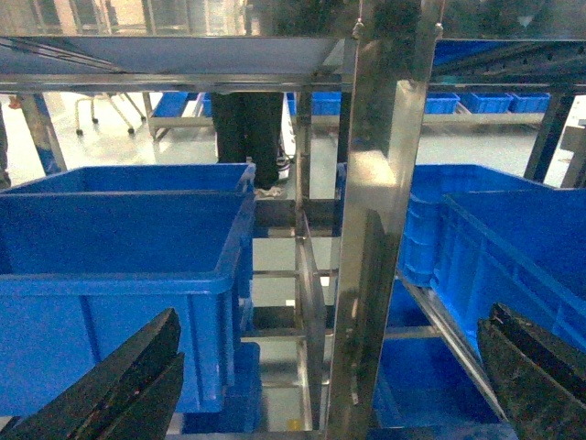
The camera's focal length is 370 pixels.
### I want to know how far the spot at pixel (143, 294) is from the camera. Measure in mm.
348 mm.

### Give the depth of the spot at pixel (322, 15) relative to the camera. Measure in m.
0.171 m.

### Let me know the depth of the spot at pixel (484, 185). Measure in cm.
99.4 cm.

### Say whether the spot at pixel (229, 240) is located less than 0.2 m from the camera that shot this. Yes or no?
No.

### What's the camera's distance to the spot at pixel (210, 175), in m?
0.970 m.

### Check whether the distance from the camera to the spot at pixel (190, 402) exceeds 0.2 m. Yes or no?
Yes.

